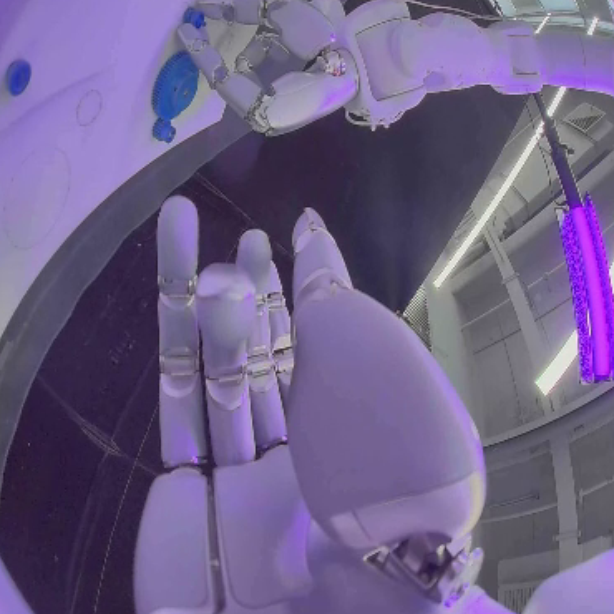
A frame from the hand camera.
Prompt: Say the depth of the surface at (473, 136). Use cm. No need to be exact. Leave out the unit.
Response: 72

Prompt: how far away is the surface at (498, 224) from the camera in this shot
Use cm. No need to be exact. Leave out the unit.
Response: 206

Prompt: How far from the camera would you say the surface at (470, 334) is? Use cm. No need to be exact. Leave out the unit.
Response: 222

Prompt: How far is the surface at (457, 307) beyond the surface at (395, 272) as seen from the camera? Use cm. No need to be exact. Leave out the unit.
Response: 132

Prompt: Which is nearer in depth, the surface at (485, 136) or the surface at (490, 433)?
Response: surface at (485, 136)

